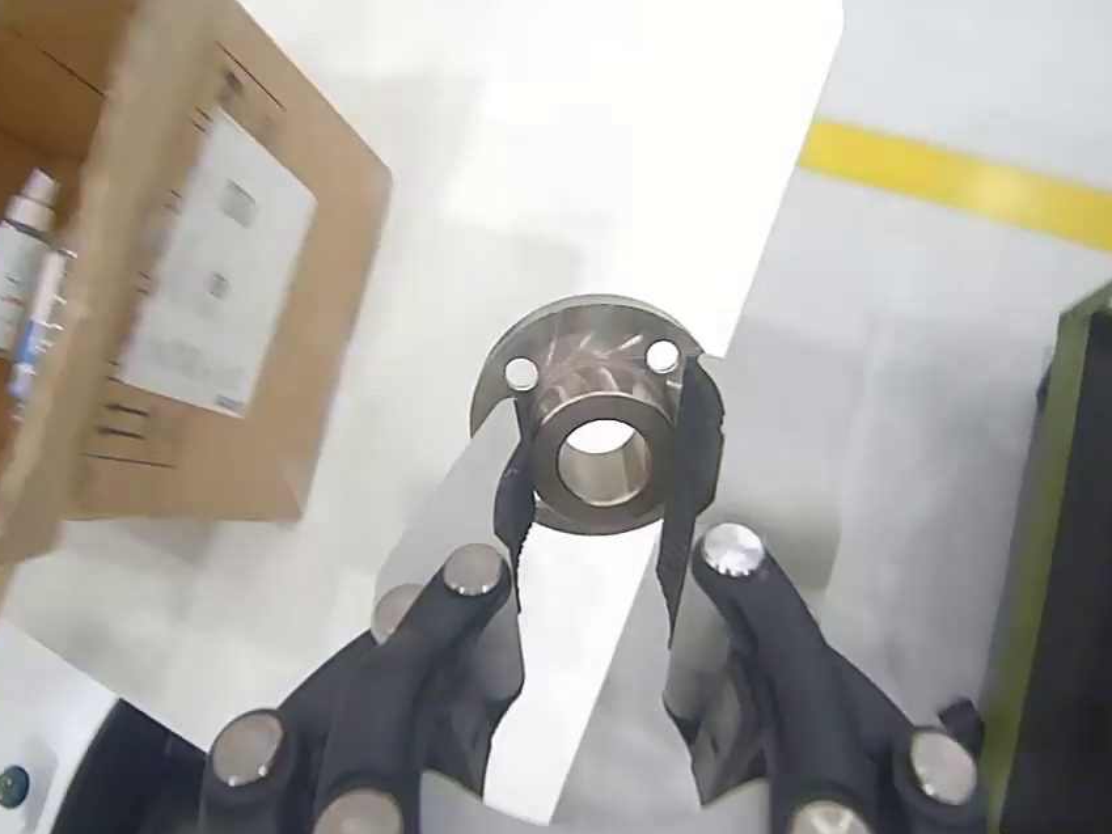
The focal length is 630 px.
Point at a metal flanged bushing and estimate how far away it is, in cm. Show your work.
Pixel: (607, 359)
Opposite edges: (551, 527), (604, 296)
Apparent size = √((604 − 551)² + (527 − 296)²) = 237 px
True size ≈ 5.1 cm
Distance = focal length × true size / apparent size = 630 × 5.1 / 237 = 13.6 cm
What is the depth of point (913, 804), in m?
0.063
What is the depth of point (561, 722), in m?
0.337
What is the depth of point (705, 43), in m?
0.386
